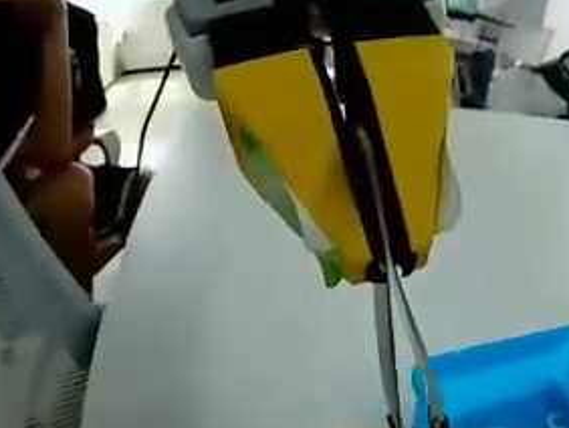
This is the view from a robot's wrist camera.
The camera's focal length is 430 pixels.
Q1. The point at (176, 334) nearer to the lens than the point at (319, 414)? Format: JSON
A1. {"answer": false}

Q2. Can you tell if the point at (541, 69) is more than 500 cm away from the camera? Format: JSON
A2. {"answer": false}

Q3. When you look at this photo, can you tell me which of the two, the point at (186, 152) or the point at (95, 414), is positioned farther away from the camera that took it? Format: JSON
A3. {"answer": "point at (186, 152)"}

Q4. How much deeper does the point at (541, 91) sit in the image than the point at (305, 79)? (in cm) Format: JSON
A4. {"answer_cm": 175.0}

